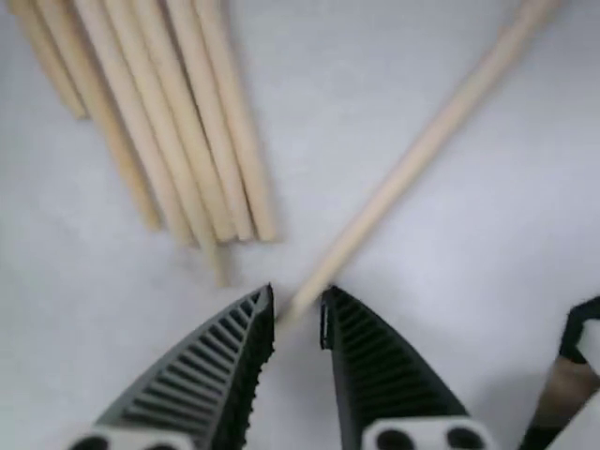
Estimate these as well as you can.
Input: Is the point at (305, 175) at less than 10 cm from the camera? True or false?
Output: False.
